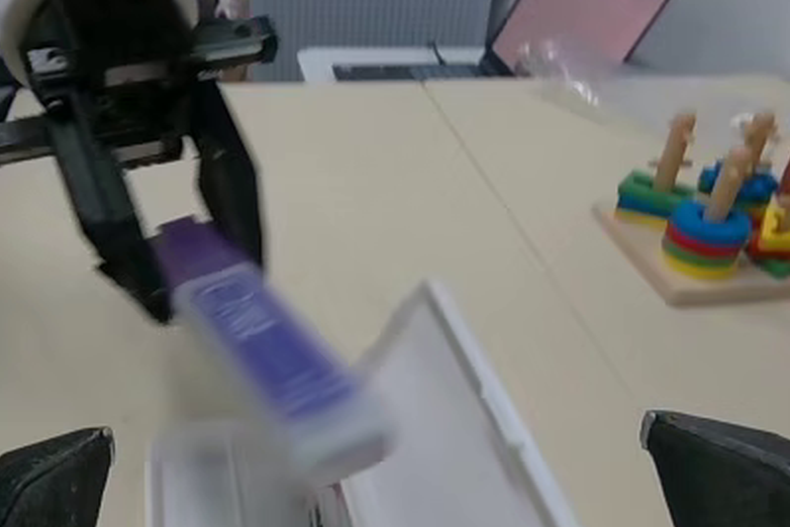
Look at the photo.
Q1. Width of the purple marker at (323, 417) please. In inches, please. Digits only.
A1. 0.9

